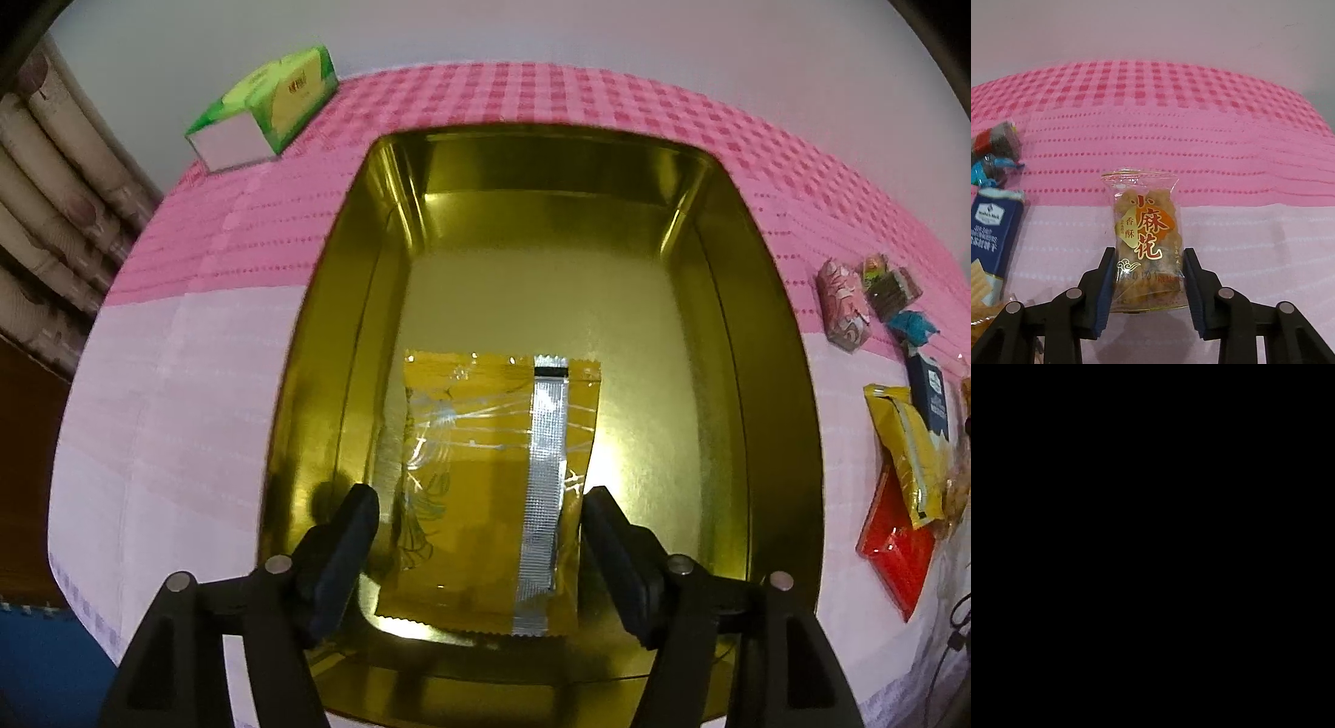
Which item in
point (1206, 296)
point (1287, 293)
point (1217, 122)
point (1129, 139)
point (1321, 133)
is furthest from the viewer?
point (1321, 133)

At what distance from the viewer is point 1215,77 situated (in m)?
0.305

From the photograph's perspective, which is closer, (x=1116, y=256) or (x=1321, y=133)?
(x=1116, y=256)

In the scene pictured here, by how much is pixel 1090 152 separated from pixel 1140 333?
0.151 m

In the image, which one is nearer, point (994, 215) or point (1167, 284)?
point (1167, 284)

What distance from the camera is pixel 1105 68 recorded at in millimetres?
292

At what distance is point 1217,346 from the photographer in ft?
0.320

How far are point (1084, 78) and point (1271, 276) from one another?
327mm

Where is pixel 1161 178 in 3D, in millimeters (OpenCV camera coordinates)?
(6, -2, 139)

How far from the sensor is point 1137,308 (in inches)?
3.39

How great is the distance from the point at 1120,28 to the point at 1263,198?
0.324m

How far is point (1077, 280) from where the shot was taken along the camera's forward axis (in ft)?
0.387

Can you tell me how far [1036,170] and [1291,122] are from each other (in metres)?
0.339

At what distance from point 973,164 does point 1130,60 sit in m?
0.285

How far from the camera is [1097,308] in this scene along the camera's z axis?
0.222ft

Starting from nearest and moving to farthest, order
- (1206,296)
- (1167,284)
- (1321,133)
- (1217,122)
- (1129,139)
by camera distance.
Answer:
1. (1206,296)
2. (1167,284)
3. (1129,139)
4. (1217,122)
5. (1321,133)

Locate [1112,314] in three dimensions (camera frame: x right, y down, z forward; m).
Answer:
(-0.025, 0.081, 0.107)

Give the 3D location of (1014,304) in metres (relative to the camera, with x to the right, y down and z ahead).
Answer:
(-0.054, 0.046, 0.057)

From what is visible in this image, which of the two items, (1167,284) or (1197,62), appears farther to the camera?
(1197,62)

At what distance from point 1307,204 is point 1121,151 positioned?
0.637ft

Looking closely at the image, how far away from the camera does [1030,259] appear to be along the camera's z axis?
122 millimetres

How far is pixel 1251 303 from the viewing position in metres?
0.065

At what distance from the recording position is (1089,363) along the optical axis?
0.086m
